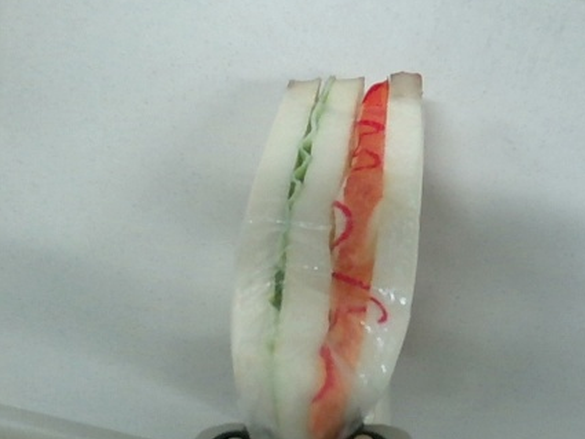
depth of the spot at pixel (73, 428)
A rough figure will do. 27 centimeters
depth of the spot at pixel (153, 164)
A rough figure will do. 23 centimeters
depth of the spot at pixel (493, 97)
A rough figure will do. 21 centimeters
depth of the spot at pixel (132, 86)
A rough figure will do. 22 centimeters
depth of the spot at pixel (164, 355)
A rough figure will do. 25 centimeters
